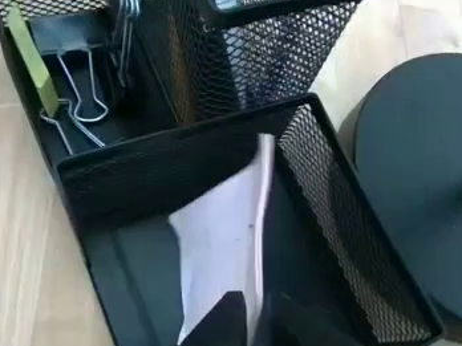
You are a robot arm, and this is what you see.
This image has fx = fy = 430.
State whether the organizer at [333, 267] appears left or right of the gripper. Right.
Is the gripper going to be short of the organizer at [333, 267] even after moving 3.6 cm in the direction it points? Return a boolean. True
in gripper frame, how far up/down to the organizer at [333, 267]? Down by 2.7 cm.
